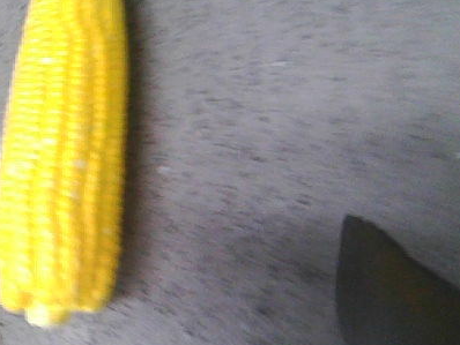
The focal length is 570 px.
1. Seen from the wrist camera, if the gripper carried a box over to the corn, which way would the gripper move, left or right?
left
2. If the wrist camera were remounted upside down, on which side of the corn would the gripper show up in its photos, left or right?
left
